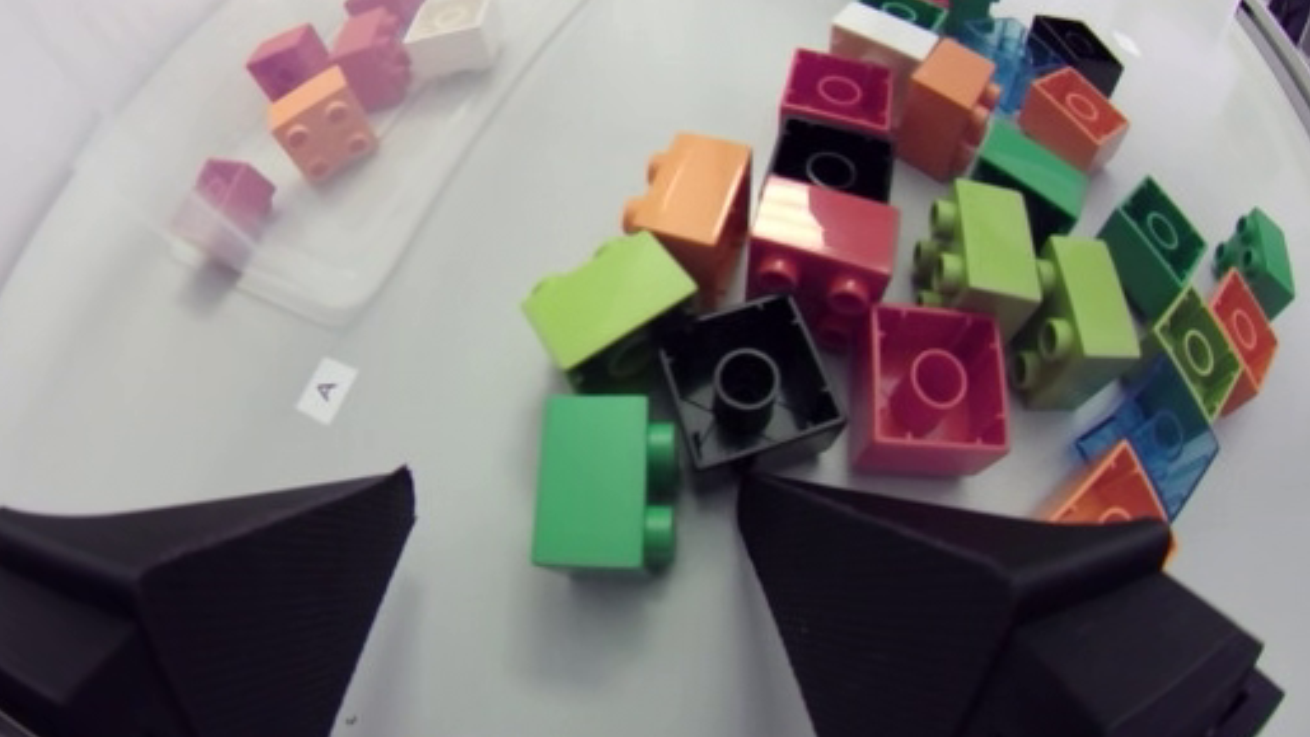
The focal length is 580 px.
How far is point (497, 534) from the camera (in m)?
0.127
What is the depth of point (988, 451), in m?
0.093
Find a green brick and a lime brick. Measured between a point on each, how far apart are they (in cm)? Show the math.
Green brick: pixel (606, 481), depth ≈ 9.7 cm
Lime brick: pixel (972, 260), depth ≈ 10.0 cm
Gap across the image ≈ 8.9 cm
Depth gap = 10.0 - 9.7 = 0.3 cm
Total distance = sqrt(gap across the image^2 + depth gap^2) = sqrt(8.9^2 + 0.3^2) = 8.9 cm
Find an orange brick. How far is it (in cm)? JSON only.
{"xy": [950, 100], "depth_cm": 12.3}
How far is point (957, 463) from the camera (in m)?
0.101
